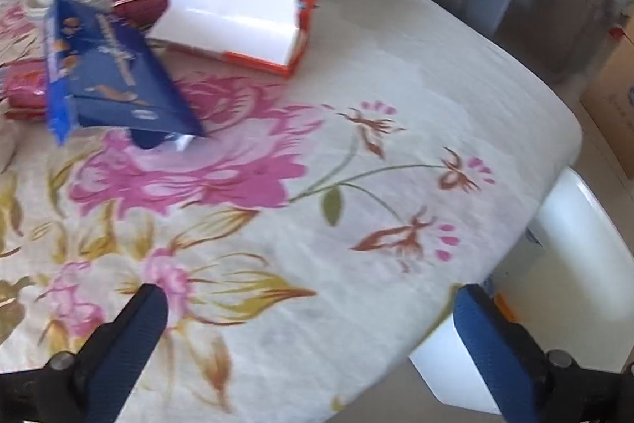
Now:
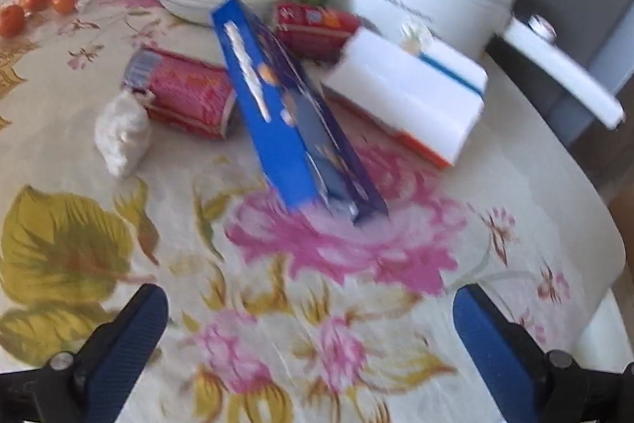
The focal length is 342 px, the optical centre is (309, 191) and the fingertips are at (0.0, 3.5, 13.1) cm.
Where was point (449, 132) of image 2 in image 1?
[278, 37]
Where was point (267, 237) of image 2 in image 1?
[101, 188]
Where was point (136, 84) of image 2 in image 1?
out of view
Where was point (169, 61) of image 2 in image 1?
[14, 68]
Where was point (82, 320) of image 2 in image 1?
out of view
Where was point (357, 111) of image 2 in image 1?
[187, 50]
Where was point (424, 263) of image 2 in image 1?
[260, 175]
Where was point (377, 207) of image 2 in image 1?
[195, 131]
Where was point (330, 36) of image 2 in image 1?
out of view
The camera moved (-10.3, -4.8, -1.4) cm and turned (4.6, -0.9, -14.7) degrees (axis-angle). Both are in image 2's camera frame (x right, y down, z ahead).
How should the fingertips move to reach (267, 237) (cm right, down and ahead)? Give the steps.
In image 1: (101, 188)
Lens distortion: too large to triangulate
Estimated depth ≈ 20.7 cm
Right of the camera = (x - centre x) * depth / focal length = (267 - 309) * 20.7 / 342 = -2.5 cm
Down from the camera = (y - centre y) * depth / focal length = (237 - 191) * 20.7 / 342 = 2.8 cm
Offset = (right, down, depth) - fingertips = (-2.5, 2.8, 20.7) - (0.0, 3.5, 13.1) = (-2.5, -0.7, 7.6) cm
If I closed now, would that point be between the fingertips? no
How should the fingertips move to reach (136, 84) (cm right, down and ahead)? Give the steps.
In image 1: out of view, so can't triangulate
Estimated depth ≈ 20.2 cm
Right of the camera ≈ -11.7 cm
Down from the camera ≈ -7.3 cm
Offset = (right, down, depth) - fingertips = (-11.7, -7.3, 20.2) - (0.0, 3.5, 13.1) = (-11.7, -10.8, 7.1) cm
If I closed now, would that point be between the fingertips? no
